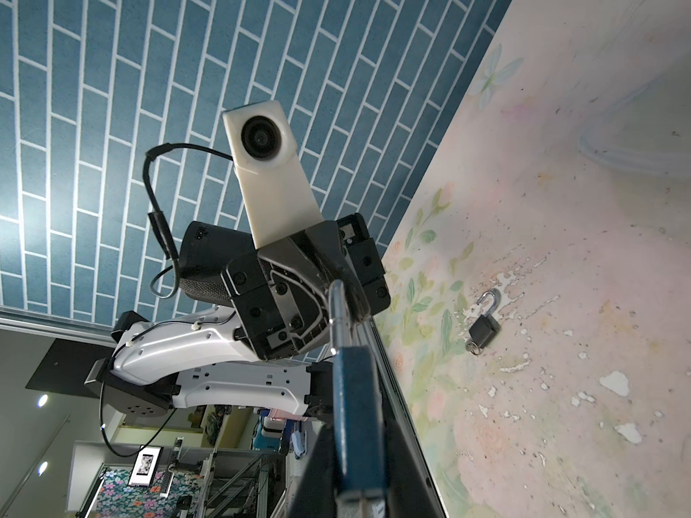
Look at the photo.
- pixel x=258, y=306 observed depth (centimetres): 17.0
- pixel x=119, y=381 observed depth (centimetres): 33.6
- pixel x=334, y=137 observed depth (centimetres): 62.4
